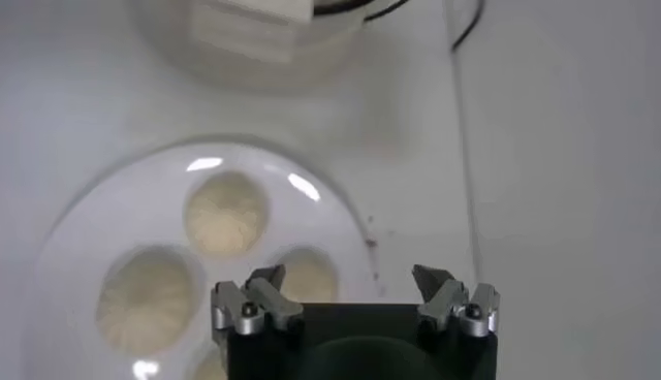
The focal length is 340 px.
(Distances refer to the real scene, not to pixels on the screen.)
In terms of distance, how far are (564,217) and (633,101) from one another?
0.116 m

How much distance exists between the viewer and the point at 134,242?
327 mm

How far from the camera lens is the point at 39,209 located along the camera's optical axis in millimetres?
313

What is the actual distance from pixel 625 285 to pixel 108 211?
0.460 meters

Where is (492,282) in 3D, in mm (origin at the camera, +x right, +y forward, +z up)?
(198, 428, -111)

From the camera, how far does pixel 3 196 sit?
1.008ft

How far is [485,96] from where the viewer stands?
459 millimetres

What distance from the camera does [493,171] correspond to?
0.438 meters

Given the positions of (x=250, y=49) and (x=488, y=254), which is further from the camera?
(x=488, y=254)

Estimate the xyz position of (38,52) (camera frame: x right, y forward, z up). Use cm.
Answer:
(-29.8, 34.2, 14.3)

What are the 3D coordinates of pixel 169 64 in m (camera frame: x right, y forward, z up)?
(-0.184, 0.380, 0.145)

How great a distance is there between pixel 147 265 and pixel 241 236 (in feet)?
0.295

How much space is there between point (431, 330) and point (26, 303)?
1.119ft

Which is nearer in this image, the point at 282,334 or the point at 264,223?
the point at 282,334

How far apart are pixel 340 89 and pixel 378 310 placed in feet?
1.124

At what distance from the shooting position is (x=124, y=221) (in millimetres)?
325

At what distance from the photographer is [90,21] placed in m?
0.364

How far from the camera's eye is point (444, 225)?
451 mm

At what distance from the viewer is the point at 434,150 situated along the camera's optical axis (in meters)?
0.473

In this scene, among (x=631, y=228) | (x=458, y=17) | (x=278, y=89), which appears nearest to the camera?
(x=631, y=228)

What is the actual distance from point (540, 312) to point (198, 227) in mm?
367

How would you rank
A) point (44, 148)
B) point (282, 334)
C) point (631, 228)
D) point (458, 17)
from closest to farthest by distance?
point (282, 334) < point (631, 228) < point (44, 148) < point (458, 17)

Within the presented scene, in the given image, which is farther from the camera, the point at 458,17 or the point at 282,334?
the point at 458,17
